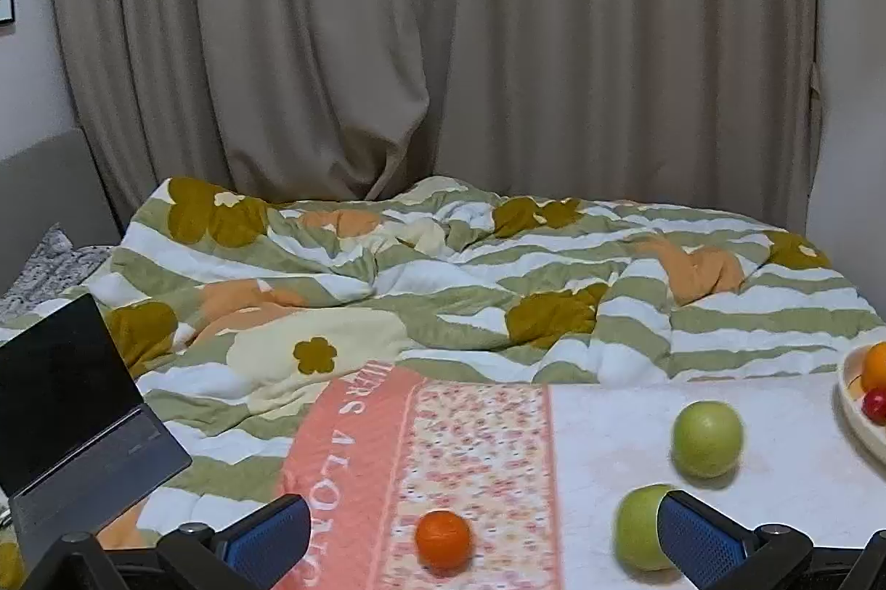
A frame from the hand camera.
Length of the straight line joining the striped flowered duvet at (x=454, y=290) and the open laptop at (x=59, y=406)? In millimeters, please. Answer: 696 millimeters.
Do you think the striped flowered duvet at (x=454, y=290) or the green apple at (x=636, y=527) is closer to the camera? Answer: The green apple.
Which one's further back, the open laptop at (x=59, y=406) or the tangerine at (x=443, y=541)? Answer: The open laptop.
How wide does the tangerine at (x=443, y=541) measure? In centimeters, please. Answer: 3.5 centimeters.
